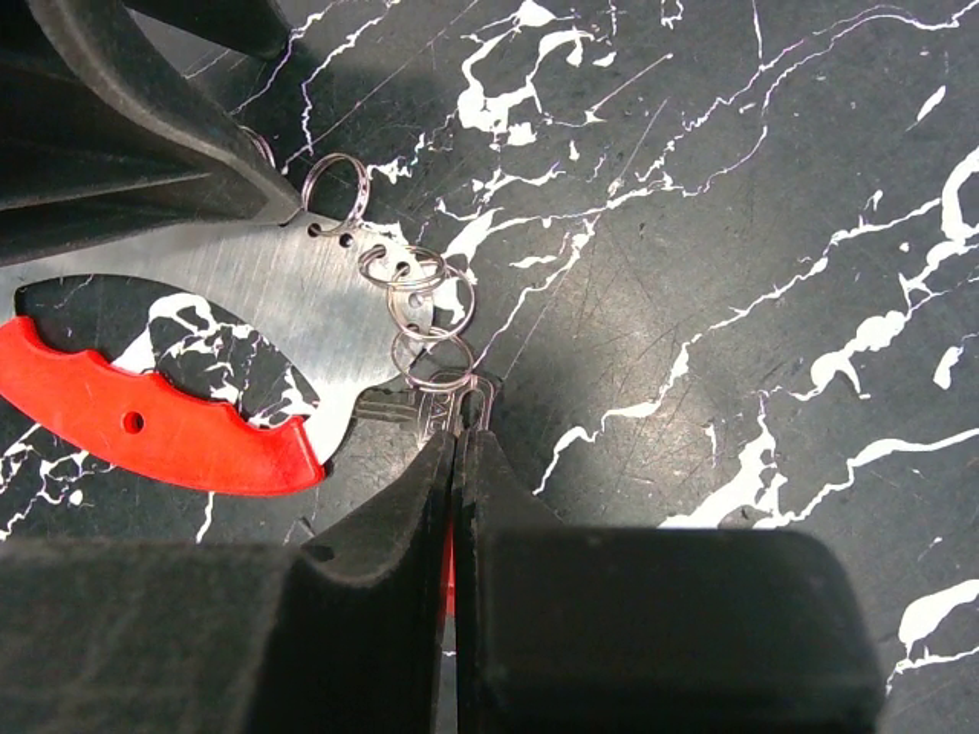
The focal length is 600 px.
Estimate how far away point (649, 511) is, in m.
0.165
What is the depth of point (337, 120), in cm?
17.4
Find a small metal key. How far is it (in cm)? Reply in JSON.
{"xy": [422, 413], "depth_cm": 17.2}
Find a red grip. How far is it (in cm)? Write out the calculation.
Pixel: (133, 421)
Opposite edges: (136, 471), (168, 385)
Size in the image = sqrt((168 - 136)**2 + (471 - 385)**2) = 92 px
Physical size ~ 2.8 cm
Depth = focal length * physical size / size in the image = 600 * 2.8 / 92 = 18.3 cm
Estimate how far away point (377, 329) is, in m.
0.171
